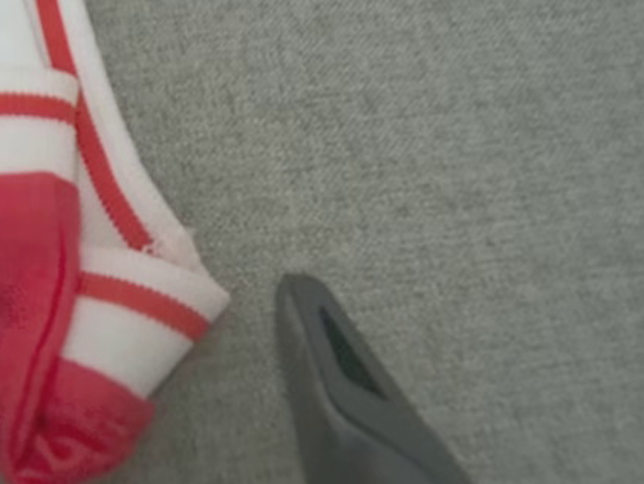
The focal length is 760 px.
From the surface at (233, 55), how far is the garment at (104, 345)? (Unit: cm) 5 centimeters.
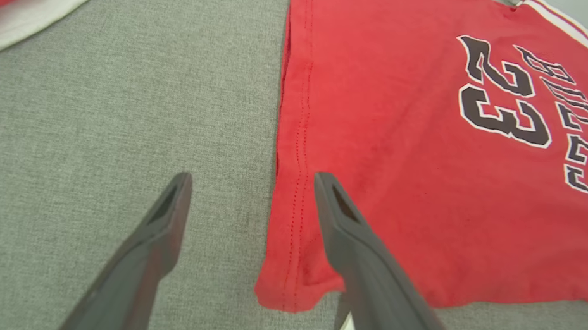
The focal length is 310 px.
From the jersey at (415, 152), how far is the surface at (369, 65)? (Unit: cm) 7 centimeters.
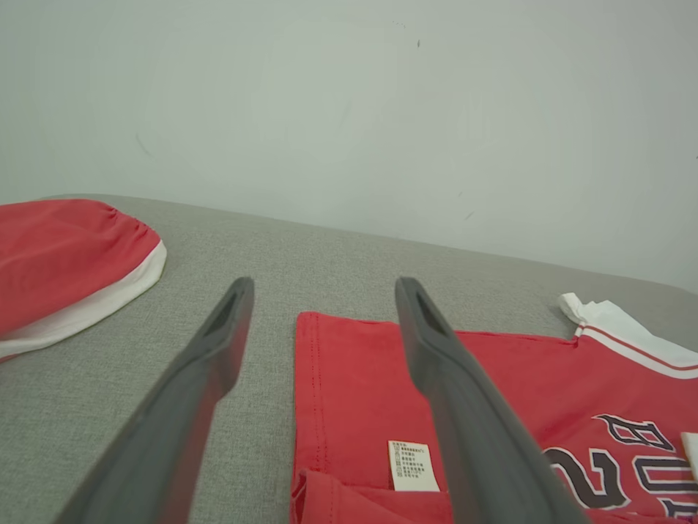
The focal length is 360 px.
From the surface at (197, 418), how far is the surface at (600, 492)? (Unit: cm) 27 centimeters.
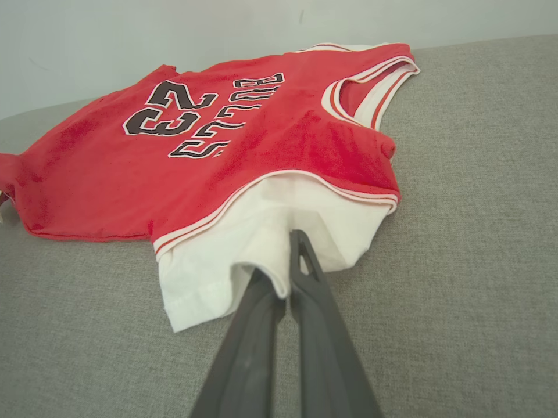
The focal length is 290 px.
From the surface at (170, 93), how far is the surface at (374, 122)? (Unit: cm) 23 centimeters.
